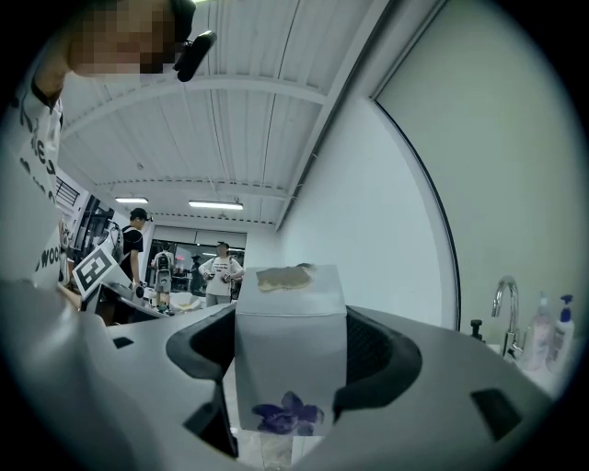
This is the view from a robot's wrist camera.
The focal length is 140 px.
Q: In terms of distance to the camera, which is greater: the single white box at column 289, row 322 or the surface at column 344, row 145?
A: the surface at column 344, row 145
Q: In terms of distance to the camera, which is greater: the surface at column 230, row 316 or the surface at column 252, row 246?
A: the surface at column 252, row 246
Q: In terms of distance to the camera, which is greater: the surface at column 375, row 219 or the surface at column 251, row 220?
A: the surface at column 251, row 220
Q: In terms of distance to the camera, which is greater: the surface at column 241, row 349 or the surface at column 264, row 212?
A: the surface at column 264, row 212
